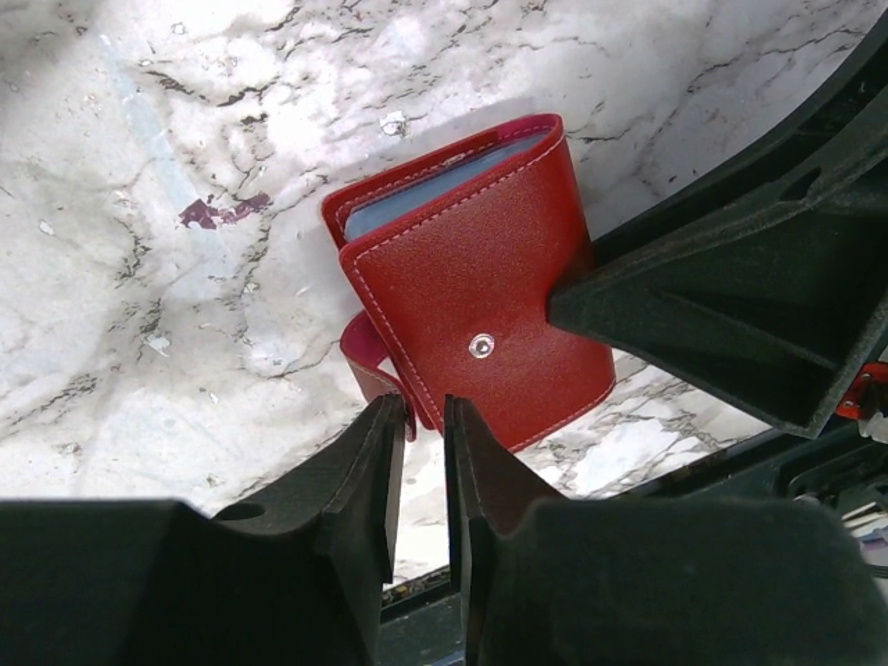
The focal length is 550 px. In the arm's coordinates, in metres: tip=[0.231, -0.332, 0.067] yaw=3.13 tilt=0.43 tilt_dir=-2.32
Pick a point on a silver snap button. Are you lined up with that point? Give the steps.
Silver snap button: pixel (482, 343)
Spot straight below the gripper: (404, 361)
Offset right in the image ≈ 0.026 m
Offset up in the image ≈ 0.001 m
Image right, in the arm's axes = (cos(yaw), sin(yaw)) = (cos(3.13), sin(3.13)) = (-1.000, 0.012)
Image up, in the arm's axes = (-sin(yaw), cos(yaw)) = (-0.012, -1.000)
Move = offset right × image right + offset up × image up = 0.026 × (-1.000, 0.012) + 0.001 × (-0.012, -1.000) = (-0.026, -0.001) m
Target = tip + move = (0.231, -0.332) + (-0.026, -0.001) = (0.205, -0.333) m
Length of the move = √((-0.026)² + (-0.001)²) = 0.026 m
Lined up (within 0.02 m)? 0.026 ≥ 0.02, so no
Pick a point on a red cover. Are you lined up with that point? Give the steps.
Red cover: pixel (464, 269)
Spot straight below the gripper: (404, 361)
Offset right in the image ≈ 0.020 m
Offset up in the image ≈ 0.028 m
Image right, in the arm's axes = (cos(yaw), sin(yaw)) = (cos(3.13), sin(3.13)) = (-1.000, 0.012)
Image up, in the arm's axes = (-sin(yaw), cos(yaw)) = (-0.012, -1.000)
Move = offset right × image right + offset up × image up = 0.020 × (-1.000, 0.012) + 0.028 × (-0.012, -1.000) = (-0.020, -0.028) m
Target = tip + move = (0.231, -0.332) + (-0.020, -0.028) = (0.211, -0.360) m
Length of the move = √((-0.020)² + (-0.028)²) = 0.034 m
Lined up (within 0.02 m)? 0.034 ≥ 0.02, so no
